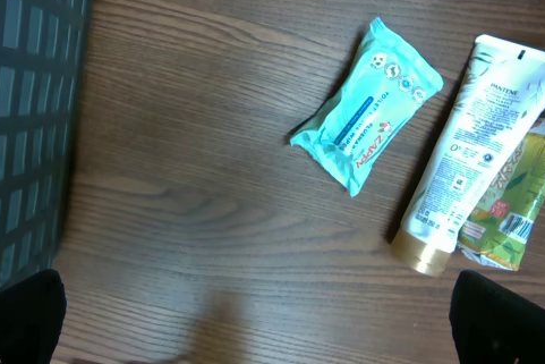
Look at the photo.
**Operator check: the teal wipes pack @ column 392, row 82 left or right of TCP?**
right

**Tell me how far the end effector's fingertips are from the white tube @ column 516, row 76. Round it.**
approximately 33 centimetres

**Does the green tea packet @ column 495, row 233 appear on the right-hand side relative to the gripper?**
yes

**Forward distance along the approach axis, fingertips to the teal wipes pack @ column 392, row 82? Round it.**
approximately 23 centimetres

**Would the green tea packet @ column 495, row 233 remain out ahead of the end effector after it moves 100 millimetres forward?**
yes

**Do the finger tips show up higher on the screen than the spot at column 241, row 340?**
yes

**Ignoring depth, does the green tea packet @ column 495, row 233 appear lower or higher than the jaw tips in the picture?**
higher

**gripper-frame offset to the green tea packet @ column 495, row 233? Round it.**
20 centimetres right, 11 centimetres down and 18 centimetres forward

